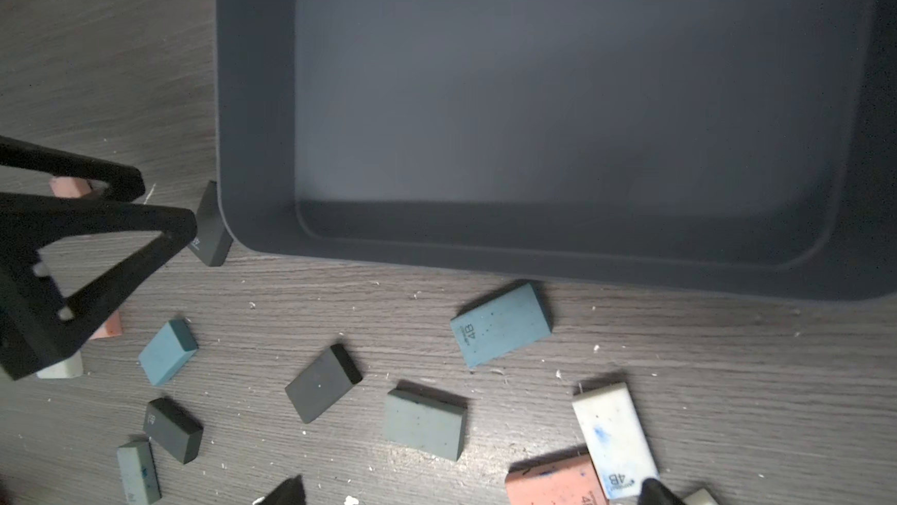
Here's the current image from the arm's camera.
> In this photo, is the white eraser at (705, 499) on the right or the left side of the gripper?
right
> Is the white eraser at (705, 499) positioned on the right or on the left of the dark grey block eraser at (173, 428), as seen in the image?
right
> To reach the dark grey block eraser at (173, 428), which is stationary, would the white eraser at (705, 499) move closer to the camera or farther from the camera?
farther
> Hey, if I want the gripper to line up with the white eraser at (705, 499), should it head down or up in the picture?
down
